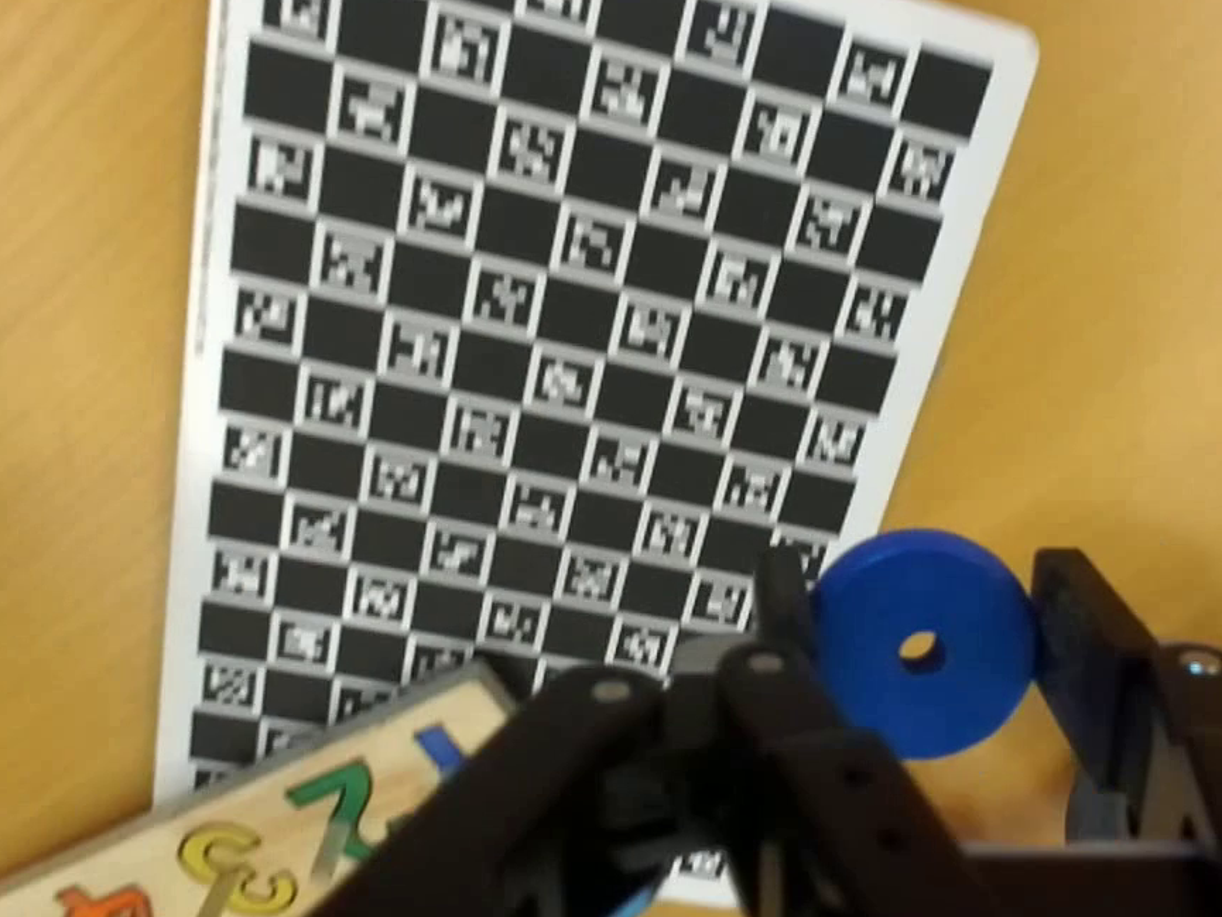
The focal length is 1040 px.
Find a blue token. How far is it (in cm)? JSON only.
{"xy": [920, 677], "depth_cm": 16.6}
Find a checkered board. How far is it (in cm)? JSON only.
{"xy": [589, 311], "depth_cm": 28.4}
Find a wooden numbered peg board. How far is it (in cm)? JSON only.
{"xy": [250, 864], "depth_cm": 32.7}
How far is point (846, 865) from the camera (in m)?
0.085
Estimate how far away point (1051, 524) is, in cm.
34.9
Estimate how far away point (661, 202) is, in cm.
27.4
